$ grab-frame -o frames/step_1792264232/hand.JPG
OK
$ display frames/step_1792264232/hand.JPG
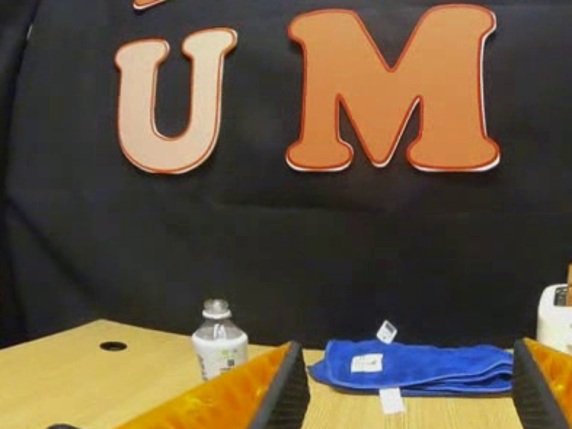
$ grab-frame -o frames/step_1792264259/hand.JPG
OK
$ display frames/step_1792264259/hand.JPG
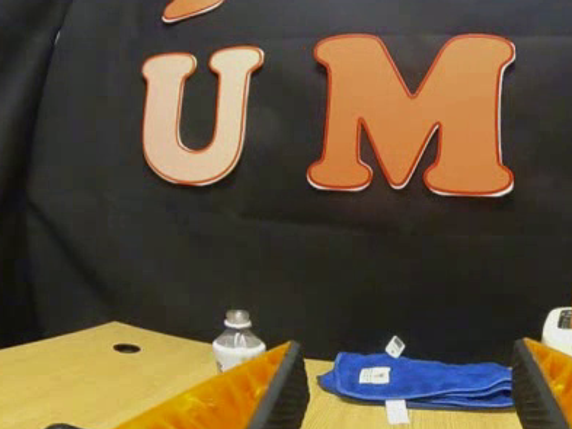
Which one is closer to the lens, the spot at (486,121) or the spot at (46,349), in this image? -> The spot at (486,121).
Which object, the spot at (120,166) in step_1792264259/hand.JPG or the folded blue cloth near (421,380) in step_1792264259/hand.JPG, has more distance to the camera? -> The spot at (120,166) in step_1792264259/hand.JPG.
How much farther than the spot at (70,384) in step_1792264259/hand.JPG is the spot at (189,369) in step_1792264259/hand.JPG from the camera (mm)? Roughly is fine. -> 125 mm.
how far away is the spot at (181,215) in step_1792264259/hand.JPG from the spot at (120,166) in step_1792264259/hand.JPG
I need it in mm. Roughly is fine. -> 209 mm.
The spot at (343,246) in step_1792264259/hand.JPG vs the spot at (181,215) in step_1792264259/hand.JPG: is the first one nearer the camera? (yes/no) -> Yes.
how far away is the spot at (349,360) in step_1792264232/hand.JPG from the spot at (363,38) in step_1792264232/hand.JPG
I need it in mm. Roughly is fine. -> 589 mm.
